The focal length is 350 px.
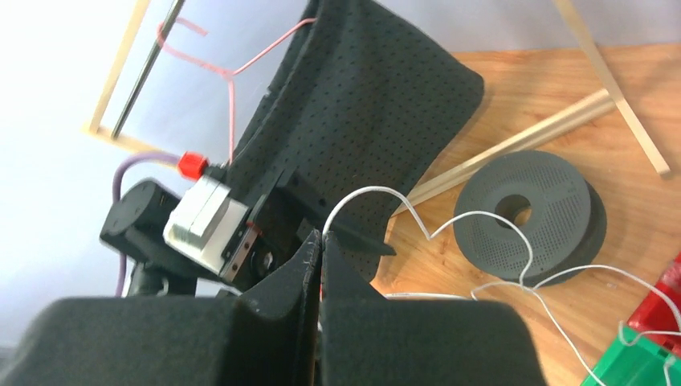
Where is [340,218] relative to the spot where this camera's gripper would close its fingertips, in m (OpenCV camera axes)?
(0.009, 0.006, 0.169)

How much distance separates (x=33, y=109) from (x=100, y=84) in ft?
0.39

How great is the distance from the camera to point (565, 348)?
18.01 inches

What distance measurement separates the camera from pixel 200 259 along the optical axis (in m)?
0.26

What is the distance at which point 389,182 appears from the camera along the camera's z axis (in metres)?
0.69

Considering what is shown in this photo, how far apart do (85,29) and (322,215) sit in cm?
62.3

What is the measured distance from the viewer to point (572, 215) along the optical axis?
1.475 feet

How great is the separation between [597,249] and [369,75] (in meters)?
0.41

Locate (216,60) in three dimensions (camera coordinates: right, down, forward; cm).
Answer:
(-25.8, -27.8, 73.5)

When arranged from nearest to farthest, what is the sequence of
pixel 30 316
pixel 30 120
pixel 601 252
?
pixel 601 252 → pixel 30 120 → pixel 30 316

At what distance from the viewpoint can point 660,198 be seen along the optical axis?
1.442 ft

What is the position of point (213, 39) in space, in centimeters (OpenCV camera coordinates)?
(-26.0, -31.7, 72.1)

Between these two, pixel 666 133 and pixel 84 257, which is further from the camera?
pixel 84 257

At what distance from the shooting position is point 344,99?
0.54 meters

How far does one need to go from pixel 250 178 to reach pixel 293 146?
83 millimetres

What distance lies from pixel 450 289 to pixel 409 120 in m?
0.32

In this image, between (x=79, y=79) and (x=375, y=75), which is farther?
(x=79, y=79)

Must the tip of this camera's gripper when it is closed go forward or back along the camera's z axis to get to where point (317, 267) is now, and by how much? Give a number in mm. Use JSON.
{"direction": "back", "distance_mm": 46}

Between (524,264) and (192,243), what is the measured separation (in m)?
0.43

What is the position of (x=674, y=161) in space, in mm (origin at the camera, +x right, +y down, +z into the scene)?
(436, -38, 442)

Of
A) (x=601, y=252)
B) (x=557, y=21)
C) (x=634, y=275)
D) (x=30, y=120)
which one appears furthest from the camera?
(x=30, y=120)

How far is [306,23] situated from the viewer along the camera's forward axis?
48.6 cm

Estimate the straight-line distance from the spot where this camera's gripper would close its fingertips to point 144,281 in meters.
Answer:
0.28

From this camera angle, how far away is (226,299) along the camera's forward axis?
3.5cm

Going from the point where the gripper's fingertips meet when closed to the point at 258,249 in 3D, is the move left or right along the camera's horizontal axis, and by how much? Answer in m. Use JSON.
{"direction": "left", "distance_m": 0.061}

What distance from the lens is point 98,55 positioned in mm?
636

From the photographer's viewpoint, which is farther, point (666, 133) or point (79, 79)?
point (79, 79)
